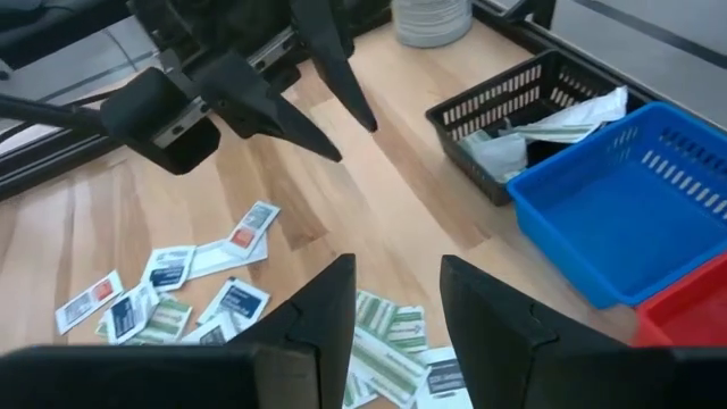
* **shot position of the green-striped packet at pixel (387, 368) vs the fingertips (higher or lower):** lower
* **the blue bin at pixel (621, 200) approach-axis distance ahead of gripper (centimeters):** 19.7
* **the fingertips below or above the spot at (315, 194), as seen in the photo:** below
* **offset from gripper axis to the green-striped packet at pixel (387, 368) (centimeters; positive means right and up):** (0.7, -15.4)
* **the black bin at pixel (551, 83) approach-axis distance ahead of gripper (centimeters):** 30.0
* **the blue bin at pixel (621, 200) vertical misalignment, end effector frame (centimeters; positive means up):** -5.0
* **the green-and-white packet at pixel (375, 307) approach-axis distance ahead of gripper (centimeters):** 15.7
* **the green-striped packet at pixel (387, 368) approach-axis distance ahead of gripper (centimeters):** 11.6
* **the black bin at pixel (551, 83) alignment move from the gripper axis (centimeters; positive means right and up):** (18.1, 4.0)
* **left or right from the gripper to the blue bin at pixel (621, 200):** right
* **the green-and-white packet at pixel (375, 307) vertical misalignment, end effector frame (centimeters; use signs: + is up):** -12.9
